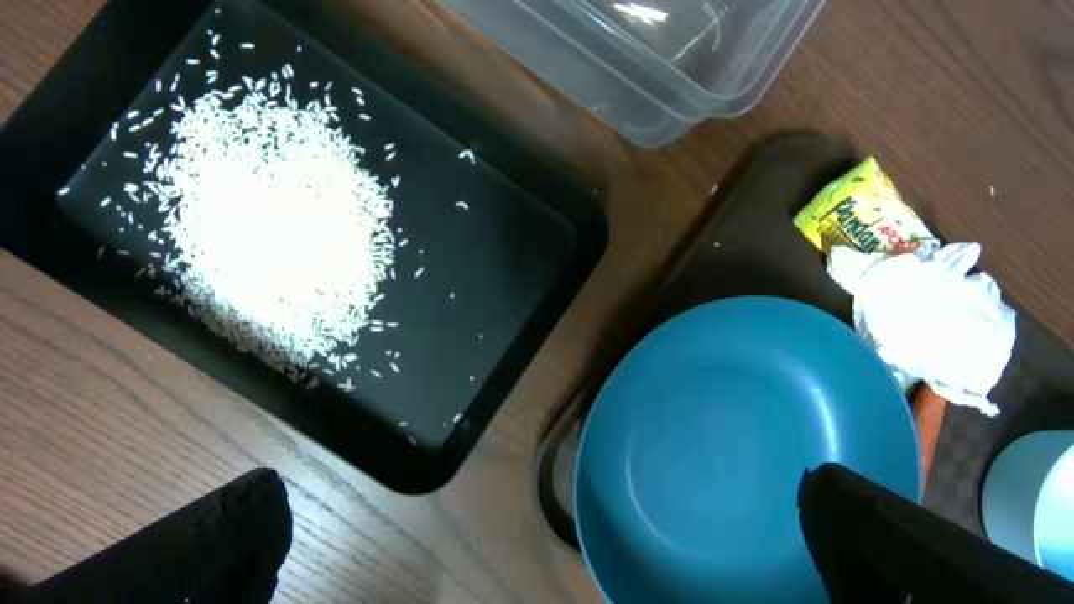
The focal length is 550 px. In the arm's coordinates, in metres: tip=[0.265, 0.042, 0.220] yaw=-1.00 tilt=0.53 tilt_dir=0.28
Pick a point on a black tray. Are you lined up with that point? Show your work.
Black tray: at (509, 252)
Spot straight below the gripper: (472, 378)
Gap right in the image ≈ 0.020 m
Gap up in the image ≈ 0.075 m
Image right, in the arm's axes = (cos(yaw), sin(yaw)) = (cos(-1.00), sin(-1.00)) = (0.540, -0.841)
Image up, in the arm's axes = (-sin(yaw), cos(yaw)) = (0.841, 0.540)
Move = gap right × image right + gap up × image up = 0.020 × (0.540, -0.841) + 0.075 × (0.841, 0.540) = (0.074, 0.024) m
New position = tip + move = (0.265, 0.042) + (0.074, 0.024) = (0.339, 0.066) m
Distance to move = √(0.074² + 0.024²) = 0.078 m
Lined up (within 0.02 m)? 0.078 ≥ 0.02, so no
